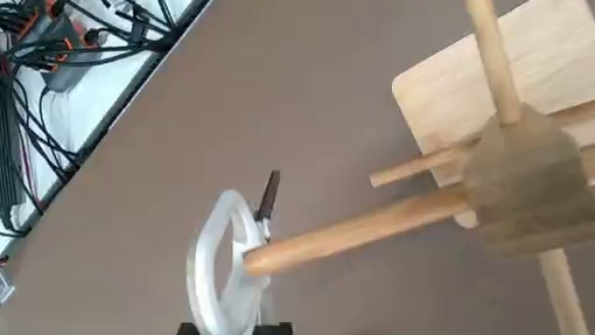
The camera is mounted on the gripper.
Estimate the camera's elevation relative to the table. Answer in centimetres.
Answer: 46.0 cm
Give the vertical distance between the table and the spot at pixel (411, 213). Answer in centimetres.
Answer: 32.1 cm
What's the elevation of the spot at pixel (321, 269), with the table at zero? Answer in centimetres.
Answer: 0.0 cm
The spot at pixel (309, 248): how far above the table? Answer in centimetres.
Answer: 33.2 cm
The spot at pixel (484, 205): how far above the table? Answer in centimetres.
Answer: 34.0 cm
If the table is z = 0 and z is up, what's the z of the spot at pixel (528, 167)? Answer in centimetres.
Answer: 34.0 cm
